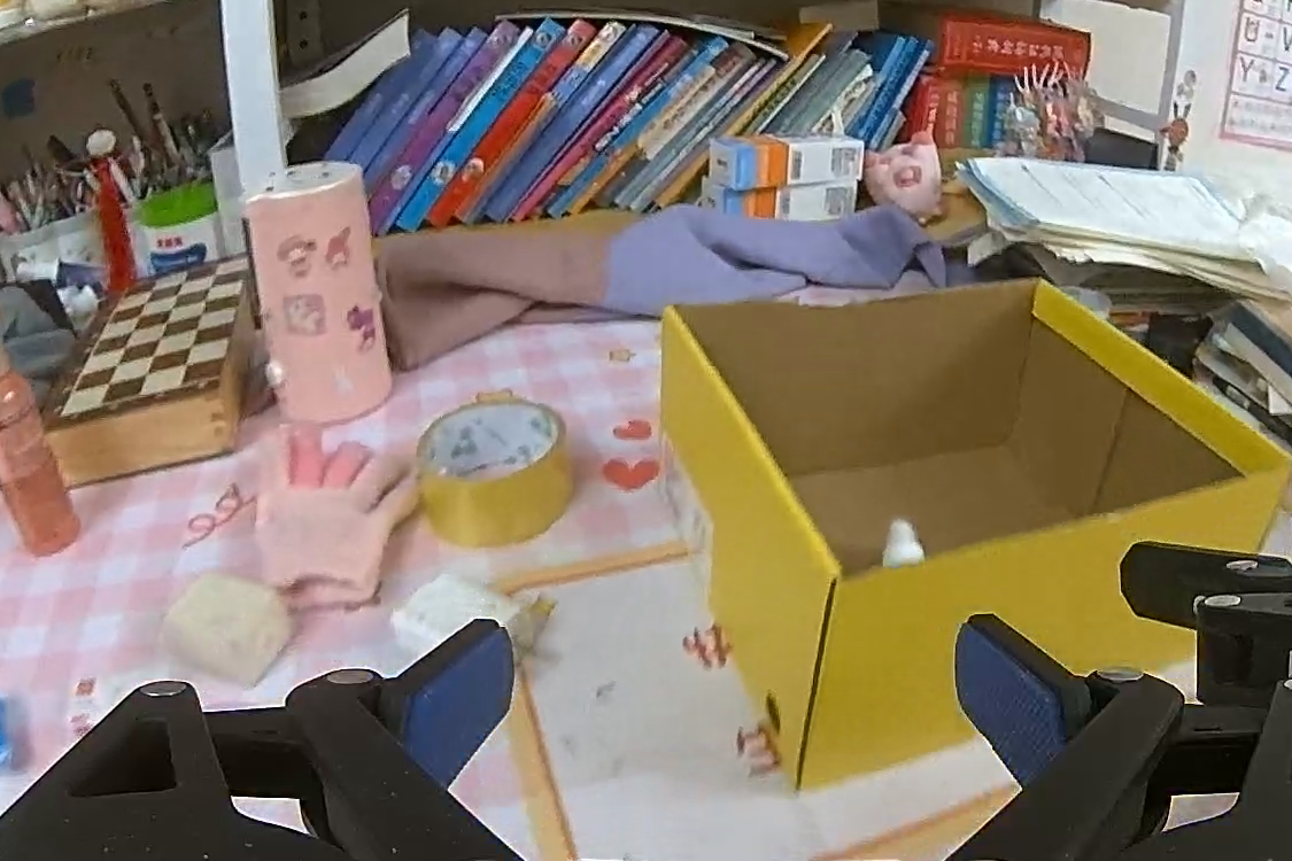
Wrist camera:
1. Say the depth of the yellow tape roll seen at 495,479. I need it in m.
approximately 0.433 meters
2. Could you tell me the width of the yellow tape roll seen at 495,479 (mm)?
approximately 84 millimeters
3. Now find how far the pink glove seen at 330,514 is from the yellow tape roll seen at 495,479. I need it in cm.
approximately 10.3 centimeters
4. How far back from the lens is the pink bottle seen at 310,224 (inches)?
approximately 18.8 inches
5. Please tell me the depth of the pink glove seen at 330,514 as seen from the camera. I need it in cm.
approximately 43.7 centimeters
